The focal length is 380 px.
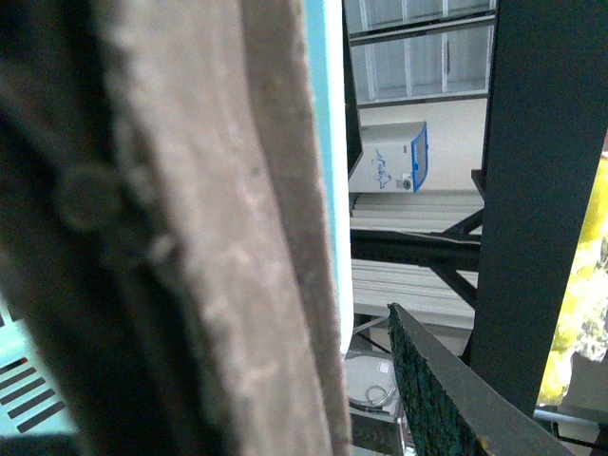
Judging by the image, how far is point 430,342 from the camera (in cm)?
8.5

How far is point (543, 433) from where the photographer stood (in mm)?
62

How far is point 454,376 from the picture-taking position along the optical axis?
0.243ft

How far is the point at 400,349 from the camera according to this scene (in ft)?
0.310
